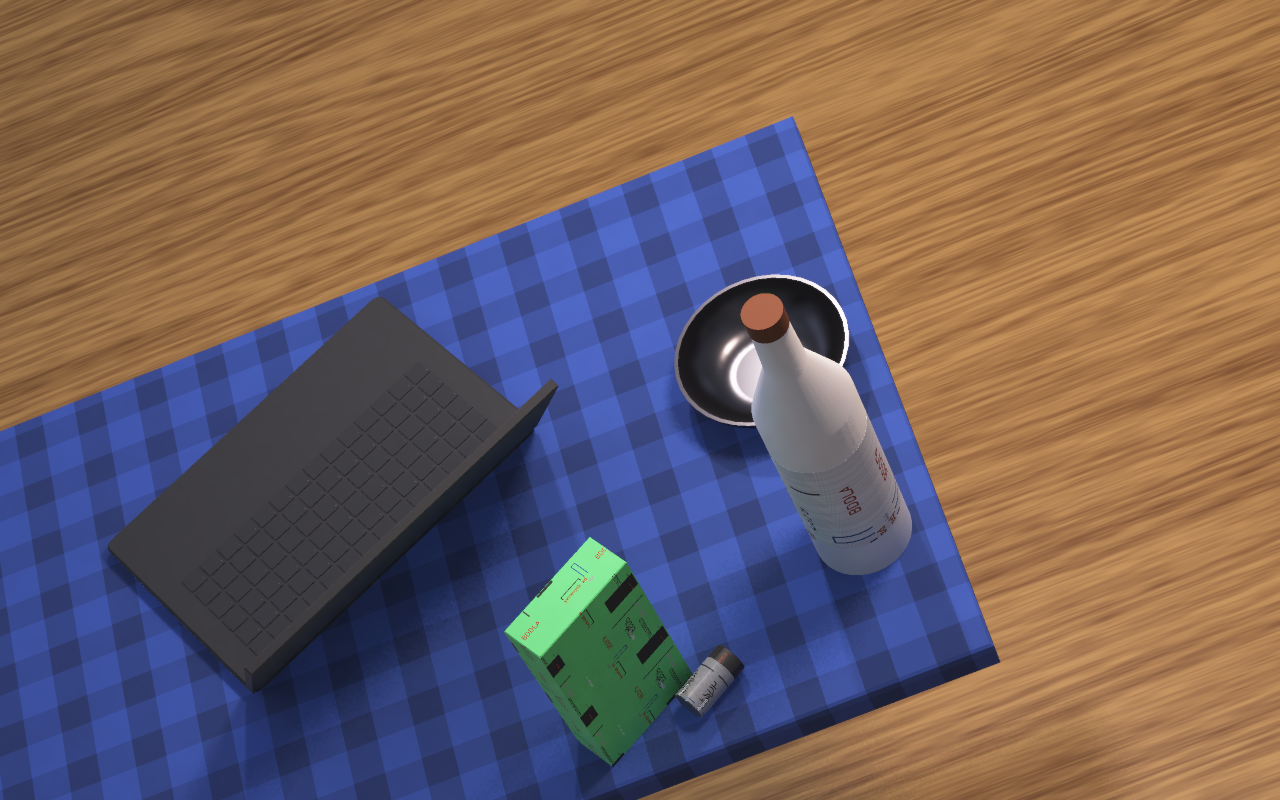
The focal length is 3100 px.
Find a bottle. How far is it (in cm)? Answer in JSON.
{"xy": [824, 447], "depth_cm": 218.7}
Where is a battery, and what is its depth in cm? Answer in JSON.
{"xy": [709, 681], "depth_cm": 229.1}
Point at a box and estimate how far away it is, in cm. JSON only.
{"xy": [599, 651], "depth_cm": 221.5}
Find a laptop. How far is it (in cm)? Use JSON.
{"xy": [321, 490], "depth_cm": 250.7}
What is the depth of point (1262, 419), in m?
3.116
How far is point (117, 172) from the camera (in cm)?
376.5
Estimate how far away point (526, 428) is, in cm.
241.0
